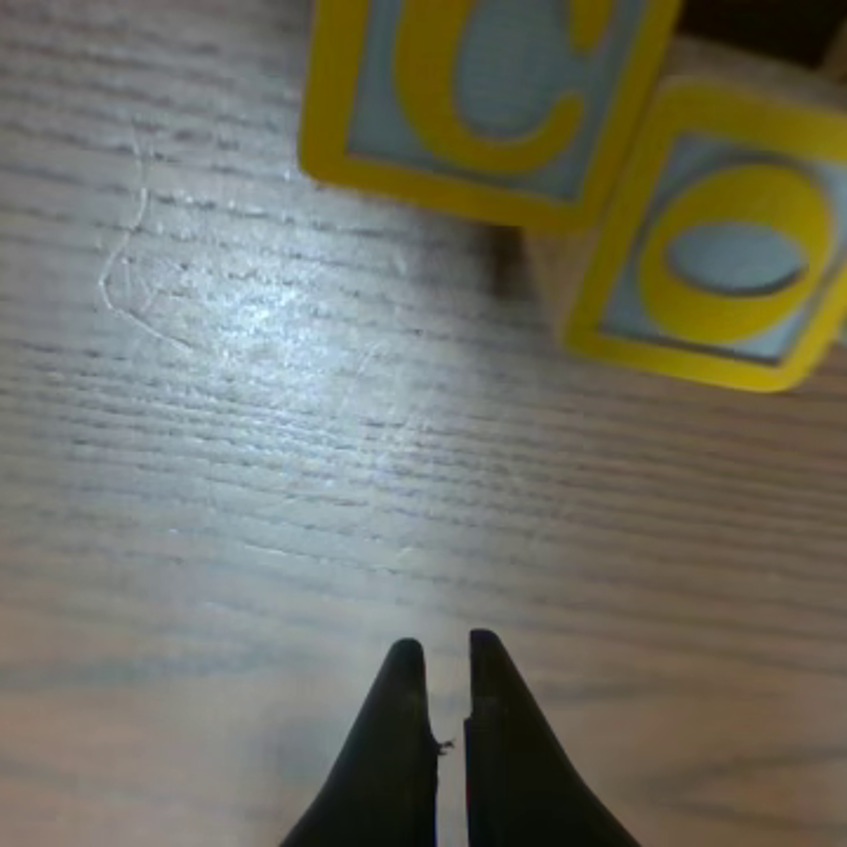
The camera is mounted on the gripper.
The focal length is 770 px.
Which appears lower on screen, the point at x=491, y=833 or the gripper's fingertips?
the point at x=491, y=833

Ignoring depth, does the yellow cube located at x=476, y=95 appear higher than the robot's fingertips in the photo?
yes

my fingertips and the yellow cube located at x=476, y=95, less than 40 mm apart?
no

